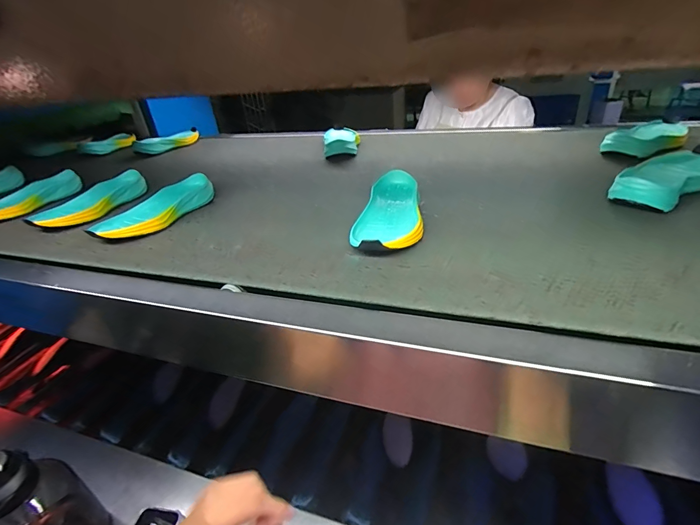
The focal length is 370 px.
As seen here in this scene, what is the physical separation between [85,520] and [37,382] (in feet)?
2.019

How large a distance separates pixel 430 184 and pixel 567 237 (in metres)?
0.267

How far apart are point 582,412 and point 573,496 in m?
0.153

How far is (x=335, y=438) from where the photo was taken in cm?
75.5

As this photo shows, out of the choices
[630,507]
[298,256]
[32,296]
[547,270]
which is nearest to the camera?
[547,270]

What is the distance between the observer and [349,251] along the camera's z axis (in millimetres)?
471

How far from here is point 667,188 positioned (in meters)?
0.475

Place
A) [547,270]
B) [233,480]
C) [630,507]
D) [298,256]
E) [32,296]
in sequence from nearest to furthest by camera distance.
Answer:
[233,480] < [547,270] < [298,256] < [32,296] < [630,507]

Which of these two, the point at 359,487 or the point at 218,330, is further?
the point at 218,330

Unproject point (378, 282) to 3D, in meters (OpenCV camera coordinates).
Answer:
(0.031, 0.022, 0.414)

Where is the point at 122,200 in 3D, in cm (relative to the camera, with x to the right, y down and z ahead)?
(-44.2, -12.0, 72.2)

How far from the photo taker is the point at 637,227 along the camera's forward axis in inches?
18.16

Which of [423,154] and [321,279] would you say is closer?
[321,279]

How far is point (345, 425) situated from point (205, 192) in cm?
52.9

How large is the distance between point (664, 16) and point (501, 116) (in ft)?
4.545

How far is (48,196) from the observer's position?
77.9cm

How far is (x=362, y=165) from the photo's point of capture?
802 mm

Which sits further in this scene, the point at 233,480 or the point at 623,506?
the point at 623,506

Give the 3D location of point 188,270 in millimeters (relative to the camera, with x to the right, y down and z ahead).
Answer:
(-208, 10, 479)

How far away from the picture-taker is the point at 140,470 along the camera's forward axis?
690 millimetres

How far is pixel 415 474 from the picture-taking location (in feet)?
2.250

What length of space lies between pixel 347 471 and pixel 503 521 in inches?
11.03

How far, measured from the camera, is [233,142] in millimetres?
1118
